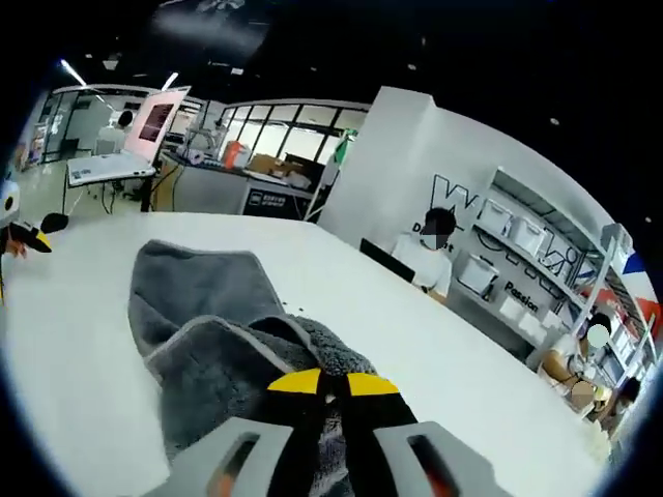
Can you estimate how far the point at (515,292) is from the seated person at pixel (430,259) (meters)?
Answer: 1.35 m
How far back from the lens is the point at (370,172) (meters)?
Answer: 2.36 m
what depth is the seated person at pixel (430,259) at
Answer in meters.
Answer: 1.38 m
Measured from the camera, is the point at (453,299) farther than the point at (392,280)? (Y/N)
Answer: Y
Report the depth value at the point at (333,197). Answer in meters.
Answer: 2.62 m
Estimate the distance that separates the point at (370,172) and the point at (313,167). Answer in meters.
Answer: 0.99 m
Could you estimate how far the point at (515,292) is from the camera (meters)?
Answer: 1.71 m
